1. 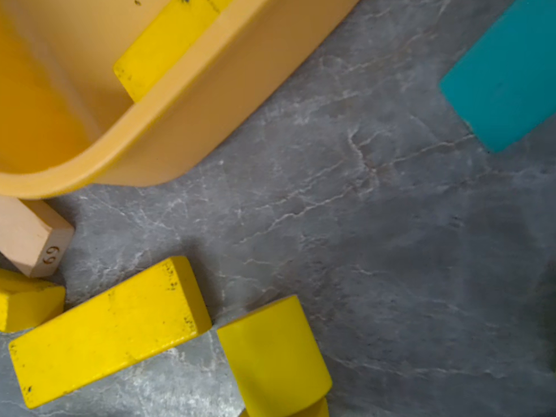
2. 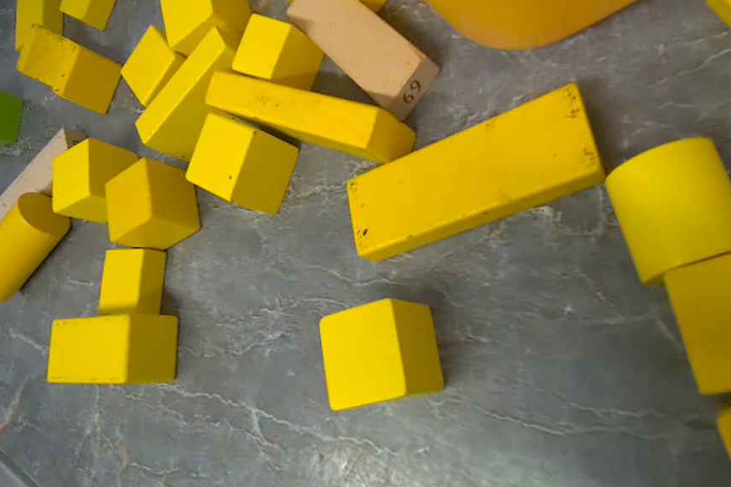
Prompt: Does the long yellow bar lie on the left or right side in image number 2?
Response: Right.

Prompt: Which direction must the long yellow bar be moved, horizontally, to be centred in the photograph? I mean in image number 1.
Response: Right.

